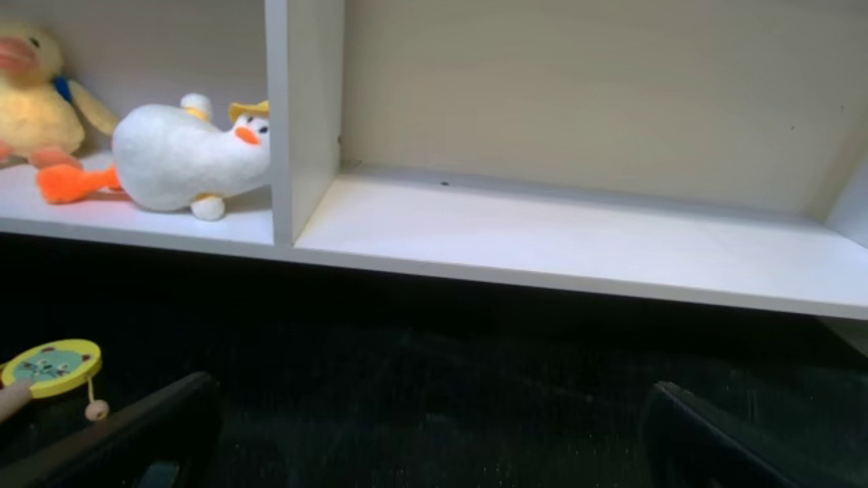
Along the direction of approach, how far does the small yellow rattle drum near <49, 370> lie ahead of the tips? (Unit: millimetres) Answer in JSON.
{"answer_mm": 132}
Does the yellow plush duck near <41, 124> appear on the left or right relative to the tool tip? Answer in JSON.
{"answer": "left"}
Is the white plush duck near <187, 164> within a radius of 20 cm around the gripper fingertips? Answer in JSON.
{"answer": false}
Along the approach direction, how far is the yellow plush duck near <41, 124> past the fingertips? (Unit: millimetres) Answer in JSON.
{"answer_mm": 274}
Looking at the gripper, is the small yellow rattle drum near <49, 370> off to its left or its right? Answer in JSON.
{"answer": "left"}
